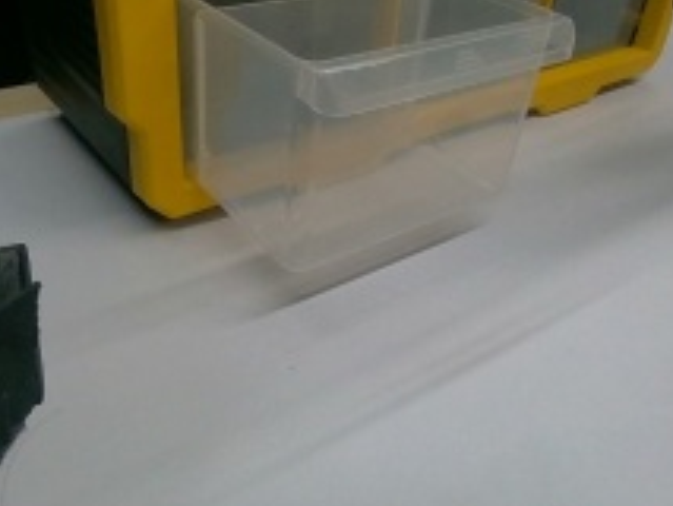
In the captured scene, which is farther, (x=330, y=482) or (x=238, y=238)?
(x=238, y=238)

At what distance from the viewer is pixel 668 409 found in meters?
0.242

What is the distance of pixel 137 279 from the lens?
277 millimetres

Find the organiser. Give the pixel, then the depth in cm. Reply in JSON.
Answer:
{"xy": [153, 36], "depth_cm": 24.8}

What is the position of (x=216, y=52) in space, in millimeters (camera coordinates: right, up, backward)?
(-43, 71, -238)

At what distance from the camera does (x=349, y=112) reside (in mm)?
201

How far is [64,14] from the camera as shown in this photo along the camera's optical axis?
1.013 ft

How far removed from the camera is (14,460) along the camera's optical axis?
204 mm

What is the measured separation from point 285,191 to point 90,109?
0.135m

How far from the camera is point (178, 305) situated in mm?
266

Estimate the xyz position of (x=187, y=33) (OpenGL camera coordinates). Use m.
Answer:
(-0.055, 0.081, -0.248)

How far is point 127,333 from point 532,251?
0.180 metres

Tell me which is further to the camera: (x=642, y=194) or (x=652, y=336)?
(x=642, y=194)

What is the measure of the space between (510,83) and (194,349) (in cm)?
15.6

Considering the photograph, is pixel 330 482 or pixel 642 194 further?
pixel 642 194

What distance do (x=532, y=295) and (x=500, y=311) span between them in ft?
0.061

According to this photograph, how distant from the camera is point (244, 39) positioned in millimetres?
218

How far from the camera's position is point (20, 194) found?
1.048 feet
